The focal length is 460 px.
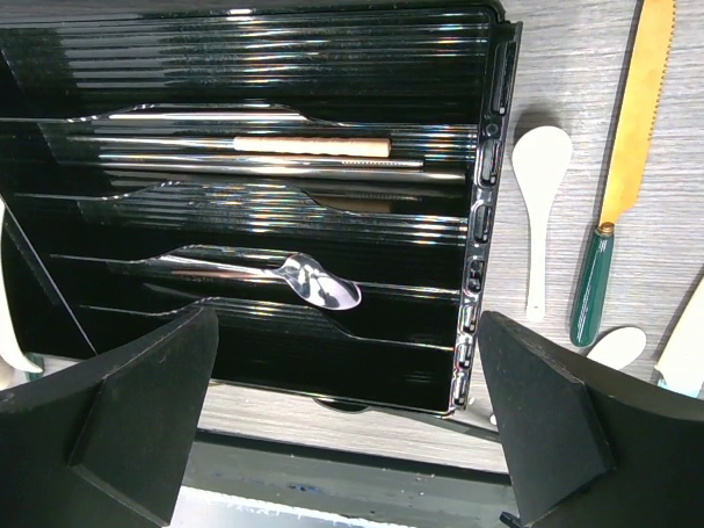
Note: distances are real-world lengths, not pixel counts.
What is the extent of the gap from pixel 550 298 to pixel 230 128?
0.200 metres

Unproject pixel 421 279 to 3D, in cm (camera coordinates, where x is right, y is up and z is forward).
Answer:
(3.6, -0.8, 23.4)

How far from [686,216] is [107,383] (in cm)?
24.9

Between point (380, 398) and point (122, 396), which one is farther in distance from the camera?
point (380, 398)

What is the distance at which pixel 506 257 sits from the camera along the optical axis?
0.251 meters

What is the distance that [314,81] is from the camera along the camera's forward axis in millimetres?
204

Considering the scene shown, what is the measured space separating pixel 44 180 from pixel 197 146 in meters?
0.097

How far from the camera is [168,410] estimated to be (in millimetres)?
111

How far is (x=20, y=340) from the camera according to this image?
1.023ft

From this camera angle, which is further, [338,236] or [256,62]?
[338,236]

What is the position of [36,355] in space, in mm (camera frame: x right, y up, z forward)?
(-235, -68, 336)

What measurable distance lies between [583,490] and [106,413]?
88mm

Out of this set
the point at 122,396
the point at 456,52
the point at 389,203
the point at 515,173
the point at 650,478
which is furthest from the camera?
the point at 389,203

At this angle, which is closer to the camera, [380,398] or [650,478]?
[650,478]

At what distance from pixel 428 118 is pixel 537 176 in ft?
0.192

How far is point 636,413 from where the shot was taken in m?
0.066

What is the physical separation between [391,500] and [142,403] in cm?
42.2

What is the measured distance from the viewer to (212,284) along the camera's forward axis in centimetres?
29.9

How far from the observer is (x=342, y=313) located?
0.887ft

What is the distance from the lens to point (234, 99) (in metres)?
0.218

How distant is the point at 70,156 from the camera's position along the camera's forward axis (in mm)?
260

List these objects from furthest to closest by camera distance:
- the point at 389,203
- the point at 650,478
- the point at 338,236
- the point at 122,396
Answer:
1. the point at 338,236
2. the point at 389,203
3. the point at 122,396
4. the point at 650,478

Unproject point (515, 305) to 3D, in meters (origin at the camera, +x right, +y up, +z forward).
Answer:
(0.098, -0.025, 0.271)
